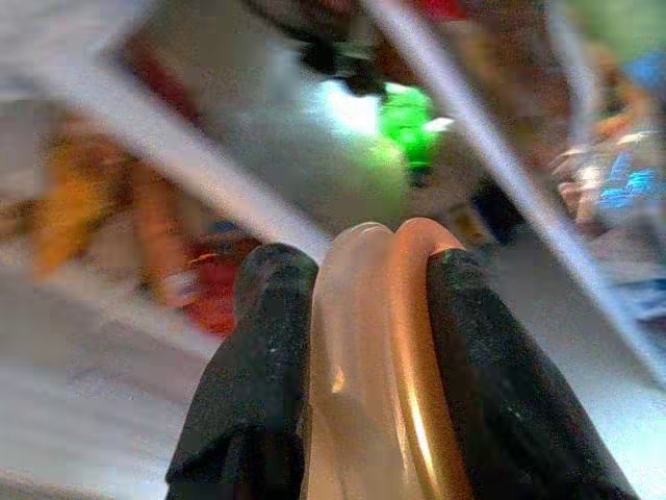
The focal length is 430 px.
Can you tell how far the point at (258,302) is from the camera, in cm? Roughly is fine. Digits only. 7
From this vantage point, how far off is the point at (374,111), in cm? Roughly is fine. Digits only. 56
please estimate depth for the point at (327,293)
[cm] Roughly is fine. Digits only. 8
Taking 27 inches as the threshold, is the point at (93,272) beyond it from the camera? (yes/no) no
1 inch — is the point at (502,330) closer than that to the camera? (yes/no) no
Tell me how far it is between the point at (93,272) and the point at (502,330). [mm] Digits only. 407
